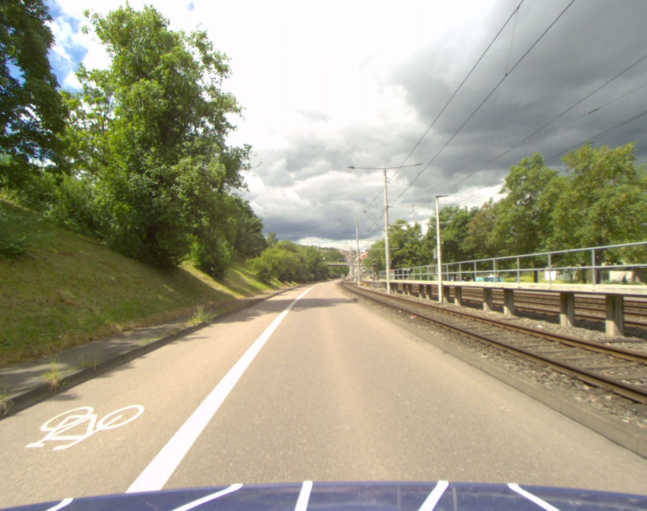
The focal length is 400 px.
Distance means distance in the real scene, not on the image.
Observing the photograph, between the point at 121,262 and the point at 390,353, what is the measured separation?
1474 centimetres

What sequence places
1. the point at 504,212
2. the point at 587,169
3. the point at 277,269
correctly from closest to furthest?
the point at 587,169, the point at 504,212, the point at 277,269

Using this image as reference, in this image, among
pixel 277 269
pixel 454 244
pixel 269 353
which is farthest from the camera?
pixel 277 269

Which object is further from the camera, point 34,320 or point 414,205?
point 414,205

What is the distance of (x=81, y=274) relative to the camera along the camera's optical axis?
43.8ft

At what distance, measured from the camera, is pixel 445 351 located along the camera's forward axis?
7936mm

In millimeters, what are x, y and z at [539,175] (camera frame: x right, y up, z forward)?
(16514, 6033, 32036)

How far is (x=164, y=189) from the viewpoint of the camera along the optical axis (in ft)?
72.8

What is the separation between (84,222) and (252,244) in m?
47.4

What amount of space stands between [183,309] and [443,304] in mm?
12327

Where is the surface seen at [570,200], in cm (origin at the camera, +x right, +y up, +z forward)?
(1608, 349, 2719)

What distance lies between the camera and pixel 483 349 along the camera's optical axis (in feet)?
28.9

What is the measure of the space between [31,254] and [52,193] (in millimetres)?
11956

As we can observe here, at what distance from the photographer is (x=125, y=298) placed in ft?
45.7

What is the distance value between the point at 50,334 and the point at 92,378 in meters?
3.02

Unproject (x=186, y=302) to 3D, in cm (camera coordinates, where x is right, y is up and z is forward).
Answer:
(-645, -223, 1834)

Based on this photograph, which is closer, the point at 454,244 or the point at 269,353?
the point at 269,353

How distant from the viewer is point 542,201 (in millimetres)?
29431

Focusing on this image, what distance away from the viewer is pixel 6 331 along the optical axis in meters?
7.77

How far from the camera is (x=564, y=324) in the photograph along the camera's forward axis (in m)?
10.9

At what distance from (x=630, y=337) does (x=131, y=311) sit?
45.7ft

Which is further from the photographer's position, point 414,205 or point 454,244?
point 454,244

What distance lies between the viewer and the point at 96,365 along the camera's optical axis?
715 cm
